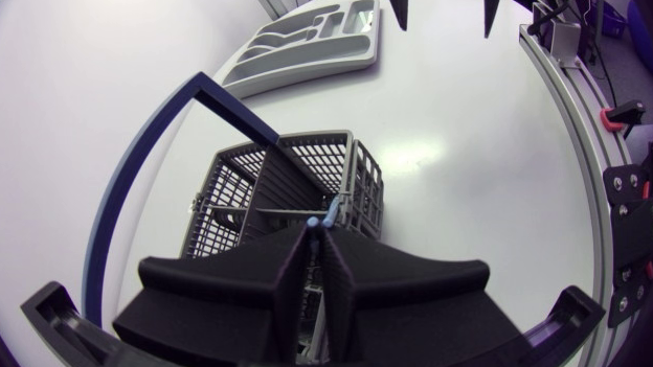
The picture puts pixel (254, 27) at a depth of 93.6 cm.
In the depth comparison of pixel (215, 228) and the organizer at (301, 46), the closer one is pixel (215, 228).
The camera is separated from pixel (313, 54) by 42.8 cm.
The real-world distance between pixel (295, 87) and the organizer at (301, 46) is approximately 8.9 cm.
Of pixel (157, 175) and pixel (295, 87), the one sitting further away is pixel (157, 175).
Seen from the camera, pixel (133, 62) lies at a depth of 45.4 cm.
